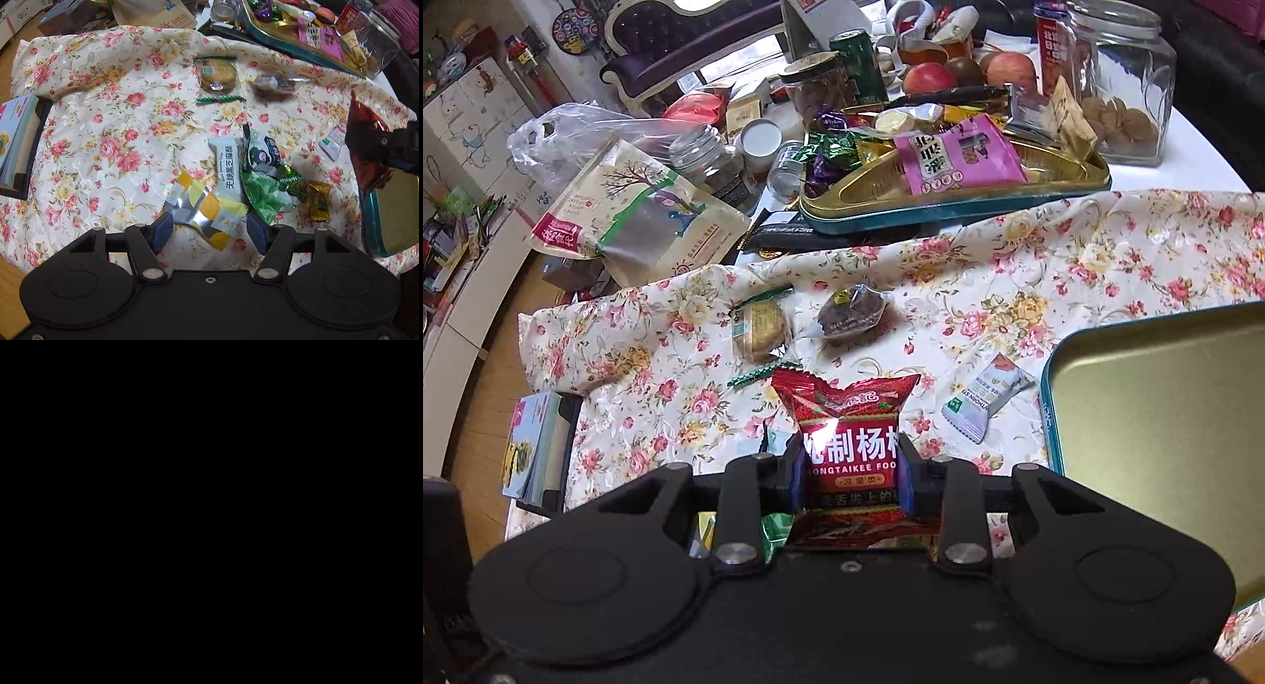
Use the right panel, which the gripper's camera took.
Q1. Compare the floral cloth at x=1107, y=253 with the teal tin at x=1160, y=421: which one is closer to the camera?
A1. The teal tin, I think.

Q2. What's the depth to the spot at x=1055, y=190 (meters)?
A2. I'd estimate 0.296 meters.

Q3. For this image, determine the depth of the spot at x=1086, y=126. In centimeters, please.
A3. Estimated at 29.5 centimeters.

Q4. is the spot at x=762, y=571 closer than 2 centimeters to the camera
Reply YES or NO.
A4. NO.

